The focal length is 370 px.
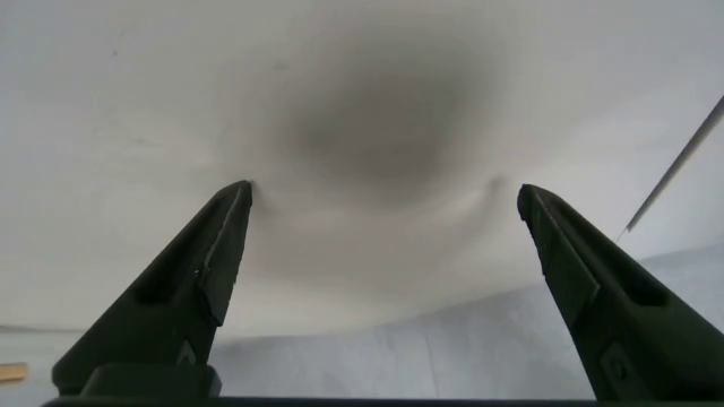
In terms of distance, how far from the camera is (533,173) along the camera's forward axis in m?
0.17

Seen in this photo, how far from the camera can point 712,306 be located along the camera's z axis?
0.50m
